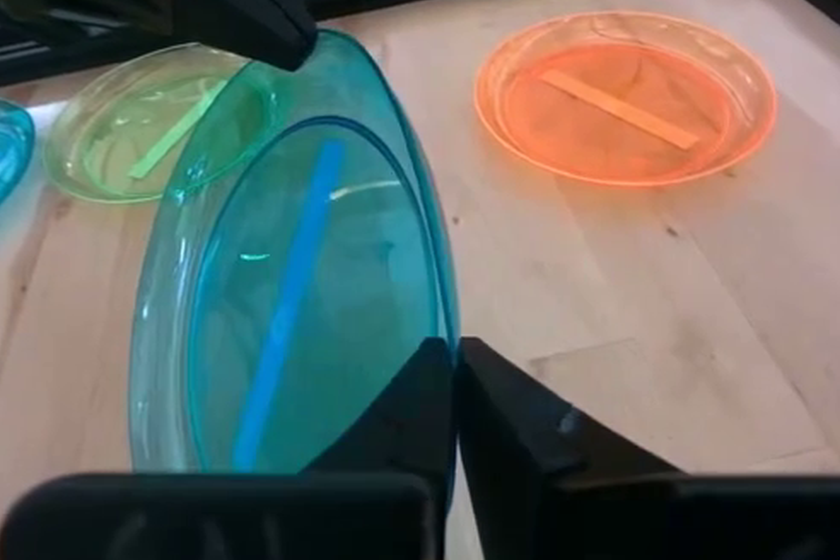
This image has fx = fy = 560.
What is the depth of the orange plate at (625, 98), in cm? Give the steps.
Physical span ≈ 16.2 cm
Edge pixels: (475, 99), (774, 99)
Apparent span = 774 - 475 = 299 px
Distance = focal length · physical span / apparent span = 560 · 16.2 / 299 = 30.3 cm
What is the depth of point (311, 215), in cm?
15.7
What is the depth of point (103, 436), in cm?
22.7
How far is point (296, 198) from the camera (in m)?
0.161
